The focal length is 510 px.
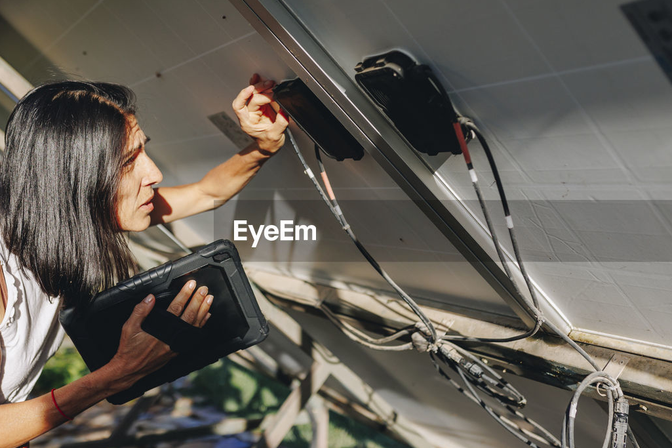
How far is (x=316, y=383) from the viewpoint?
2.45 m

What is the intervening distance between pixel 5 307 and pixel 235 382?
3457mm

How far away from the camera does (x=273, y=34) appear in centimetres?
101

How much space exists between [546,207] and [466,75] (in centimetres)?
32

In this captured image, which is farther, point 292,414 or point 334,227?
point 292,414

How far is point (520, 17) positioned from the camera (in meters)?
0.74

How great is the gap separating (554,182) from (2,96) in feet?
11.9

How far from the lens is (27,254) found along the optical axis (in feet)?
3.62

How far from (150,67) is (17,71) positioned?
4.77ft

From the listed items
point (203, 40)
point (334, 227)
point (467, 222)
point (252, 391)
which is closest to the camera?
point (467, 222)

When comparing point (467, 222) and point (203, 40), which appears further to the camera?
point (203, 40)

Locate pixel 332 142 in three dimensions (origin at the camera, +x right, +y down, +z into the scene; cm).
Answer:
(-1, -20, 123)

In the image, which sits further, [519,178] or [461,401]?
[461,401]

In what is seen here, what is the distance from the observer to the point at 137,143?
125 centimetres

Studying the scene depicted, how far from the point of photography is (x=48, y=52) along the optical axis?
2220 millimetres

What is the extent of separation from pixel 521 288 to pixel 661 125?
55cm

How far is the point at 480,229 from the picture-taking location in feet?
3.72

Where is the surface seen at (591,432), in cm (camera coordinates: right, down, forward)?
(82, 67, 163)

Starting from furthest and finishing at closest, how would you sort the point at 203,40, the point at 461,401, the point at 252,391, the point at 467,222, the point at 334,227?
the point at 252,391 → the point at 461,401 → the point at 334,227 → the point at 203,40 → the point at 467,222

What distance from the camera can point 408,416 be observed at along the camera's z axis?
2818mm

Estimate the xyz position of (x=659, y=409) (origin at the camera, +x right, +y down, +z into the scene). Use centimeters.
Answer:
(70, 40, 110)

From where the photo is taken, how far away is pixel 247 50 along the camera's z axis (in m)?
1.26

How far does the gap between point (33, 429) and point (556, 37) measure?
3.83 feet
